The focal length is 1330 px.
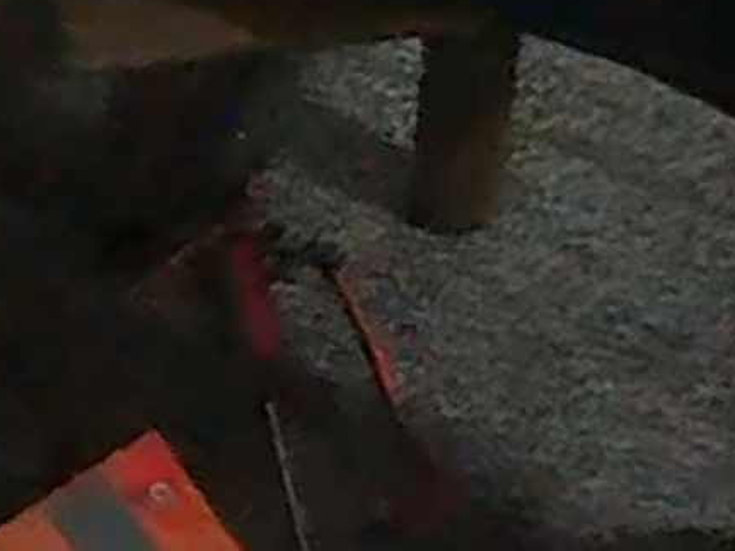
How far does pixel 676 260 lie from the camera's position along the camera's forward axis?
2.339ft

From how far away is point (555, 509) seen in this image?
0.676 meters

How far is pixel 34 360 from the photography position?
24.20 inches

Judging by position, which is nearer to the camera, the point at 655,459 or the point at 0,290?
the point at 0,290

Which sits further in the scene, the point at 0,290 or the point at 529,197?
the point at 529,197

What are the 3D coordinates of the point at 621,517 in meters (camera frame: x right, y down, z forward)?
(0.122, 0.118, 0.673)

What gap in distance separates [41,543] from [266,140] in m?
0.276

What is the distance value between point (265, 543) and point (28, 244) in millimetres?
186

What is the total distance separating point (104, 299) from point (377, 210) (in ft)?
0.500

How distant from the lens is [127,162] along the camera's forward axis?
0.647m

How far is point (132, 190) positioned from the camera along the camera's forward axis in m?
0.645

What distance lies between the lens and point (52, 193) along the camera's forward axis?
0.635 meters

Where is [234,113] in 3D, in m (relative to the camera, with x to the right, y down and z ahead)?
(-0.066, -0.081, 0.660)

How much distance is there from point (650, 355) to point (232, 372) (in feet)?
0.691

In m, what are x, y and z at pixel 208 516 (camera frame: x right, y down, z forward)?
(-0.056, 0.085, 0.467)

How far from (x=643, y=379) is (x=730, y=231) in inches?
3.64

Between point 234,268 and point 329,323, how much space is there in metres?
0.059

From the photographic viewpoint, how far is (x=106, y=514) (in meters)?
0.458

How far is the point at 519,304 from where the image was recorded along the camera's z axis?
2.309 ft

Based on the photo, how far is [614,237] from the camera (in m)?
0.714
